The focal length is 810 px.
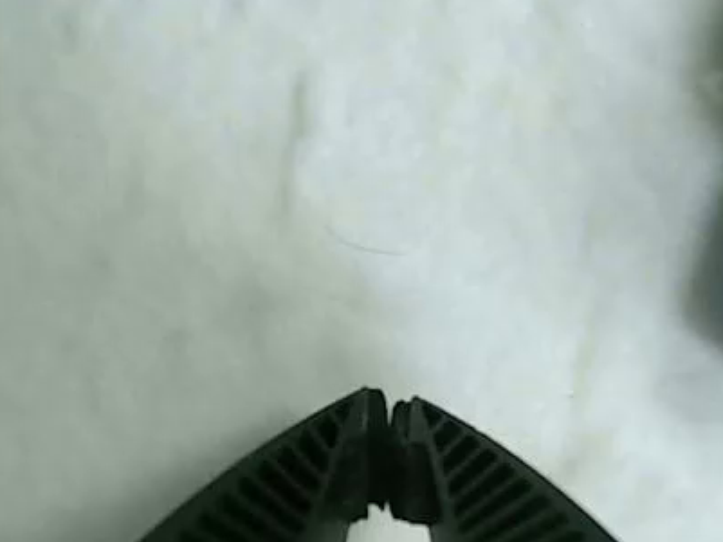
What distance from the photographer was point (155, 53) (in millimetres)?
140

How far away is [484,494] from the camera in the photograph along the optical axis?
0.339ft

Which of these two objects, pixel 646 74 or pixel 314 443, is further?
pixel 646 74

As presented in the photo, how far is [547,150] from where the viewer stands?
5.58 inches

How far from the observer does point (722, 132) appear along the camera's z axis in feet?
0.471

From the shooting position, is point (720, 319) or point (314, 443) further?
point (720, 319)

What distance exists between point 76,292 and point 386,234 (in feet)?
0.167

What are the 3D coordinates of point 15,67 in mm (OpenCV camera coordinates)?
(-55, -33, 139)

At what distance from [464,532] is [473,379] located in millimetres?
44

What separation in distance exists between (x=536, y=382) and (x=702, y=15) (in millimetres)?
74

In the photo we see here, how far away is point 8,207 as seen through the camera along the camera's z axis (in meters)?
0.137

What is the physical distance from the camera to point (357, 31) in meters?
0.142

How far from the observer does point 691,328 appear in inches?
5.50

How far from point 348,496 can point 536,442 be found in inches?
1.64

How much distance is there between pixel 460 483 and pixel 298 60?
7.7 centimetres

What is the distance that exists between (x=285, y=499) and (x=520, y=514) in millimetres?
30

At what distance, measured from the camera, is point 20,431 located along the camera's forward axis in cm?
13.3

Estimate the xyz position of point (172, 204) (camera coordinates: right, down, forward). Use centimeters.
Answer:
(-3.1, -1.1, 13.8)

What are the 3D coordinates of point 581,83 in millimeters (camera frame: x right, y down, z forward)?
(39, -33, 143)

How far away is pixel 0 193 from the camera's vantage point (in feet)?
0.450

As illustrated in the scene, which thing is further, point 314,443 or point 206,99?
point 206,99
